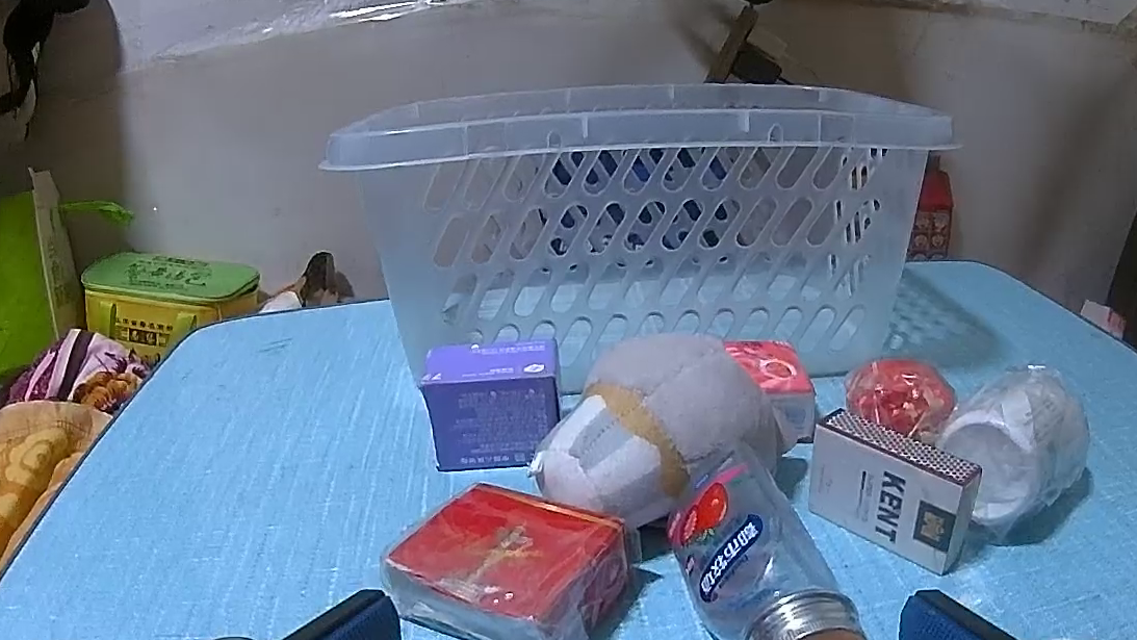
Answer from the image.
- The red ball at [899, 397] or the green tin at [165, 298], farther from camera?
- The green tin is the more distant one.
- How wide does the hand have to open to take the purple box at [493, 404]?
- 2.0 inches, roughly.
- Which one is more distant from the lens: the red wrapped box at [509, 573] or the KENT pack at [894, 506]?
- The KENT pack, it's more distant.
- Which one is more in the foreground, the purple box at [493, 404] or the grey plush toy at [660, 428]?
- It looks like the grey plush toy is nearer.
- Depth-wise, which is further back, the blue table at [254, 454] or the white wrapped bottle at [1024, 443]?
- The blue table is deeper.
